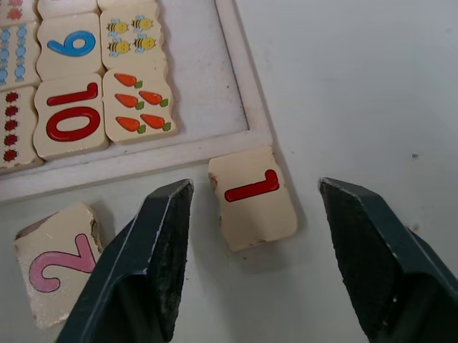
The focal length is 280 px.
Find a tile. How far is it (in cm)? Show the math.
Pixel: (256, 211)
Edge pixels: (239, 153), (264, 242)
Size in the image = sqrt((264 - 239)^2 + (242 - 153)^2) = 92 px
Actual size: about 3.5 cm
Depth = focal length * actual size / size in the image = 280 * 3.5 / 92 = 10.7 cm
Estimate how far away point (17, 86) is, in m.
0.119
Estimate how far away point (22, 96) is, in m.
0.117
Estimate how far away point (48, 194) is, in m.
0.105
